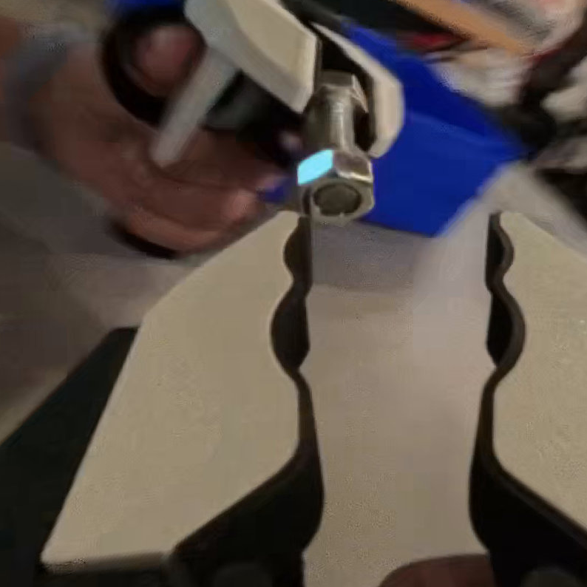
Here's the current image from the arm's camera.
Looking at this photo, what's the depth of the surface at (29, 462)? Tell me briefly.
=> Along the camera's viewing axis, the surface at (29, 462) is 80mm out.
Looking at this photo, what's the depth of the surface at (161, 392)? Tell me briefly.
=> Along the camera's viewing axis, the surface at (161, 392) is 86mm out.
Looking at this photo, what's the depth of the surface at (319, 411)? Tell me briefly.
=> Along the camera's viewing axis, the surface at (319, 411) is 308mm out.
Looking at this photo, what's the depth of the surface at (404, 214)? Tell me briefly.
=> Along the camera's viewing axis, the surface at (404, 214) is 491mm out.
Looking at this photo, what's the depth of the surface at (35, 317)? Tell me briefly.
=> Along the camera's viewing axis, the surface at (35, 317) is 288mm out.
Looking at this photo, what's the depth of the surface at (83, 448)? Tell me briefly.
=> Along the camera's viewing axis, the surface at (83, 448) is 80mm out.
